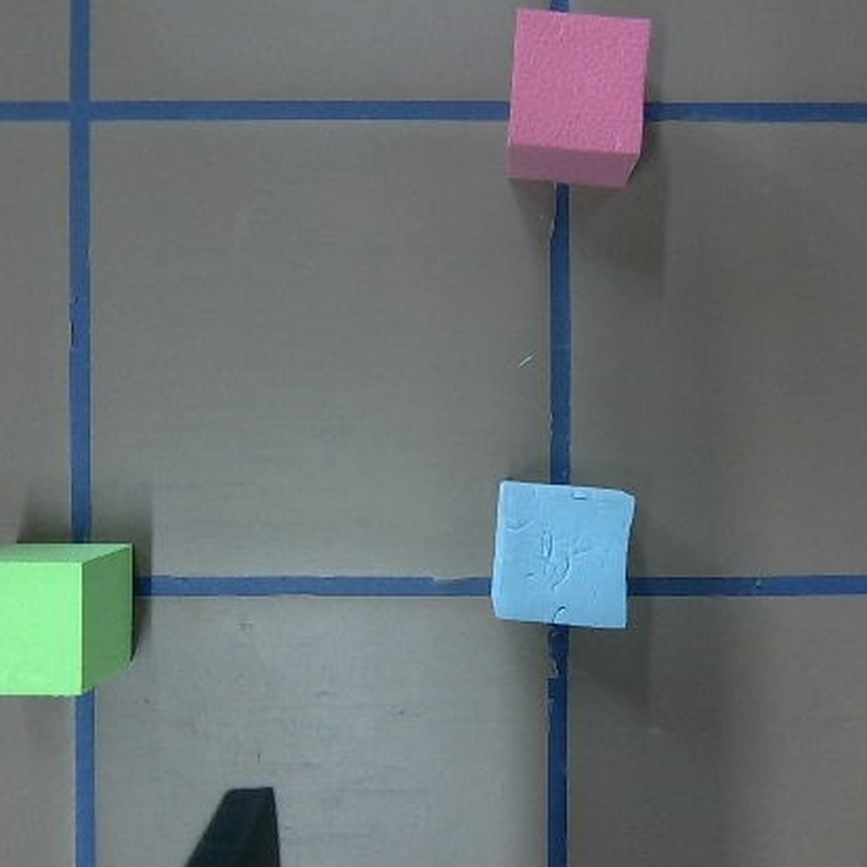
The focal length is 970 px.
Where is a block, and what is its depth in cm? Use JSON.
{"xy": [578, 78], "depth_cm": 42.6}
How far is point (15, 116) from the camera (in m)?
0.486
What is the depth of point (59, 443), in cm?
49.1
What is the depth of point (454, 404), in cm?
49.1
